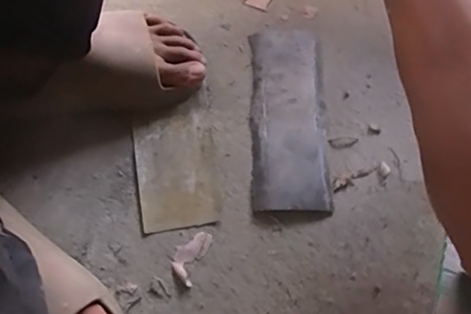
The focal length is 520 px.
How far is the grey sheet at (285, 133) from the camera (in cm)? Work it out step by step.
Opposite edges: (289, 30), (292, 211)
True size ≈ 21.4 cm
Size in the image = sqrt((292 - 289)^2 + (211 - 30)^2) = 181 px
Distance from the camera = focal length * true size / size in the image = 520 * 21.4 / 181 = 61.5 cm
